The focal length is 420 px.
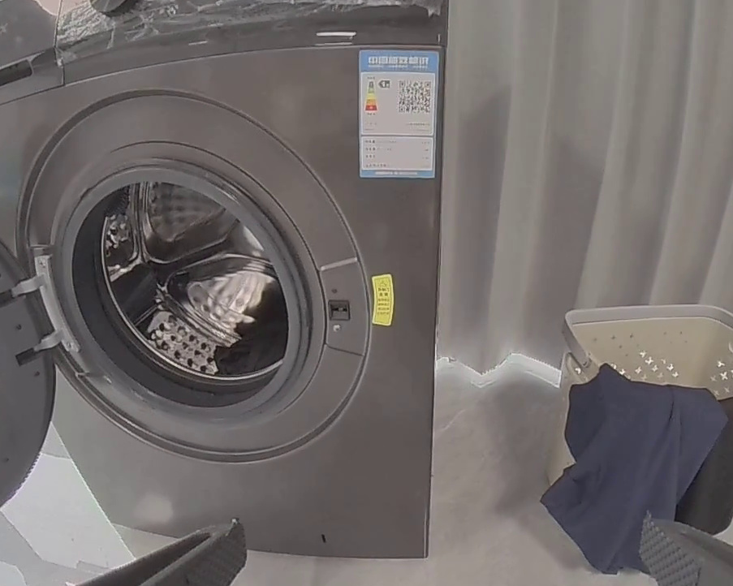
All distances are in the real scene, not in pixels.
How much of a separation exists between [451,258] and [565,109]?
448 millimetres

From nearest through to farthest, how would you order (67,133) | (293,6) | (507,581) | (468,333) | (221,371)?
(293,6), (67,133), (507,581), (221,371), (468,333)

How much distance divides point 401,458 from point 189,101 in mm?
461

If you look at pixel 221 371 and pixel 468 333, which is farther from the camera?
pixel 468 333

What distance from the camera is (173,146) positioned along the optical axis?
0.397 m

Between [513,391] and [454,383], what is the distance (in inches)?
6.23

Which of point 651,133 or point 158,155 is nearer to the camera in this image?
point 158,155

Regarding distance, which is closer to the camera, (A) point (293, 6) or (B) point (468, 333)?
(A) point (293, 6)

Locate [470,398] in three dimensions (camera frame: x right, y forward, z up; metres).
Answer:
(0.259, 1.019, -0.266)

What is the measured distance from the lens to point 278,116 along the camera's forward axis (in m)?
0.363

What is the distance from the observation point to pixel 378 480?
526 millimetres

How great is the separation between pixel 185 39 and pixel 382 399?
16.32 inches

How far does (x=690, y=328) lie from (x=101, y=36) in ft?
3.254

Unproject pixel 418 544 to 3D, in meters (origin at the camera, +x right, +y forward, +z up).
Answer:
(0.070, 0.582, -0.388)

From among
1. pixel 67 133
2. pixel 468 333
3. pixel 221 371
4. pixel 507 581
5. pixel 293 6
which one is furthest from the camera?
pixel 468 333

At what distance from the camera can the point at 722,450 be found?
0.432 m

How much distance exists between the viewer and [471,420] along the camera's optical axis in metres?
0.940

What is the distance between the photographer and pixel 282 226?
1.369 ft

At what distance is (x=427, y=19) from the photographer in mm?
315

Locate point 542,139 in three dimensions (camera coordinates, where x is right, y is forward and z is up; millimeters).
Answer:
(395, 886, 362)

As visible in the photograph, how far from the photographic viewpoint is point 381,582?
1.930ft

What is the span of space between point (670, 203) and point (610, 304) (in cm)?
29.9

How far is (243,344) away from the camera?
766mm
